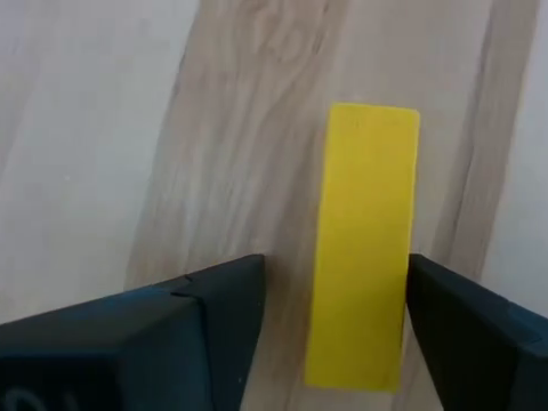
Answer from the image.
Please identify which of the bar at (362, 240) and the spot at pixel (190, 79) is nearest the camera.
the bar at (362, 240)
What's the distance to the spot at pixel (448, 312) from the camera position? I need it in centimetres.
roughly 7.6 cm
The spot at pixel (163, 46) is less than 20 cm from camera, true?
yep
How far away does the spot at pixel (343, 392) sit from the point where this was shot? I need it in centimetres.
roughly 10.6 cm
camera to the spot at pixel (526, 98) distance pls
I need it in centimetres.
roughly 10.5 cm
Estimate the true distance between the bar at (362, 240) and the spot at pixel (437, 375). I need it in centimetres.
roughly 3.6 cm
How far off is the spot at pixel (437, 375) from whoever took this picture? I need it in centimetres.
roughly 8.2 cm
